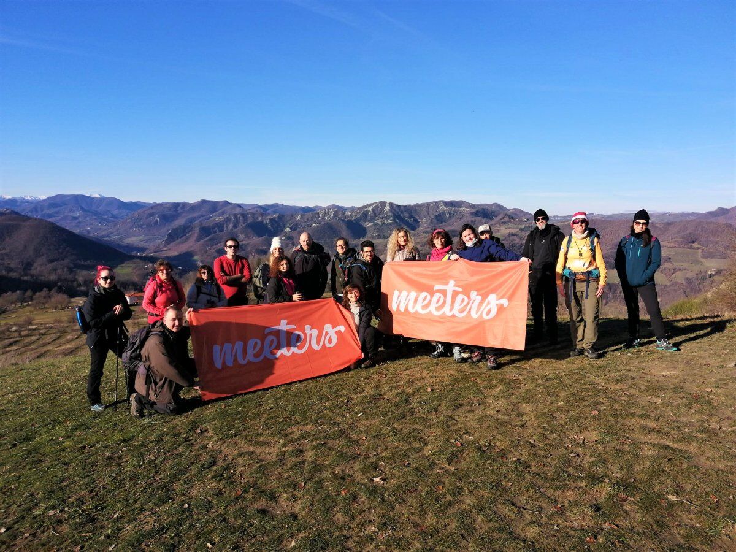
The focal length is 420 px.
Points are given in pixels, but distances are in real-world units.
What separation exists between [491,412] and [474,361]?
7.44 ft

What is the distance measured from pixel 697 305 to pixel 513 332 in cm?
1455

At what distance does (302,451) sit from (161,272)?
4082 millimetres

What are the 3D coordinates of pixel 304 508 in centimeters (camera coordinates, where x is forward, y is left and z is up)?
(391, 60, -219)

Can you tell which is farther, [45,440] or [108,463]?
[45,440]

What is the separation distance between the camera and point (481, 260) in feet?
26.7

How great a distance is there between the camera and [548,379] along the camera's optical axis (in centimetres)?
670

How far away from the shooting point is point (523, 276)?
743 cm

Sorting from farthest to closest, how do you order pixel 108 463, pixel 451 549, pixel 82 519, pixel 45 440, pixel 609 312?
pixel 609 312
pixel 45 440
pixel 108 463
pixel 82 519
pixel 451 549

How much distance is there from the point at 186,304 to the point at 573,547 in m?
6.83

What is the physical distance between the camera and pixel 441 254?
838 centimetres

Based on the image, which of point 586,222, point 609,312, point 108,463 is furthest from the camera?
point 609,312

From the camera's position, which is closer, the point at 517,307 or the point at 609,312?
the point at 517,307

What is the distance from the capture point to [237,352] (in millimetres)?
7293

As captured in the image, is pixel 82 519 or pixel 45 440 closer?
pixel 82 519

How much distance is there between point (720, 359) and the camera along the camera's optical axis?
6.98m

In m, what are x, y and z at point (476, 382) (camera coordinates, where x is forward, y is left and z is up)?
(6.84, -1.79, -1.75)

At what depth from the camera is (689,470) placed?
4.03 metres

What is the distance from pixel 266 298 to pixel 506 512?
6.03 metres

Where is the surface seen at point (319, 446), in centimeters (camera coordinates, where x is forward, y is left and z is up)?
(511, 60, -209)

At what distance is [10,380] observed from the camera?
11094mm

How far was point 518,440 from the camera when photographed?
16.0 feet

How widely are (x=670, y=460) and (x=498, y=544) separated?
2.24 metres
